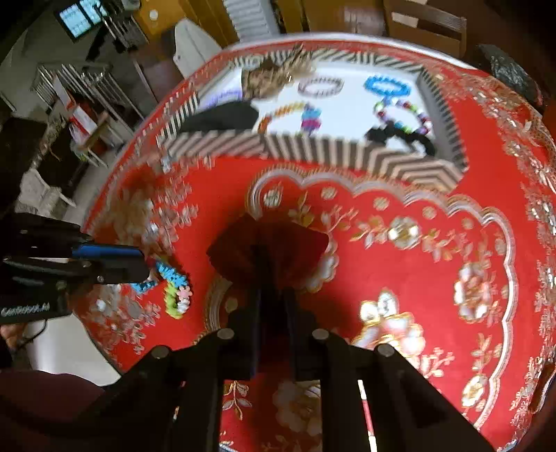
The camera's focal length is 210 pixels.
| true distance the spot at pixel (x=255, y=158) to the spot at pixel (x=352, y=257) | 5.4 in |
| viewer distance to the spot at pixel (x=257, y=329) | 3.4 in |
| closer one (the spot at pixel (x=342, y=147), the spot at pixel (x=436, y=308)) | The spot at pixel (x=436, y=308) |
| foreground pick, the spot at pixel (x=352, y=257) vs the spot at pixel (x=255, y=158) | The spot at pixel (x=352, y=257) |
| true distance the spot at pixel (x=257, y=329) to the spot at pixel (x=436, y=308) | 5.2 in |
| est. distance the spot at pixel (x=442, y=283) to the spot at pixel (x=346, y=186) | 4.5 in |
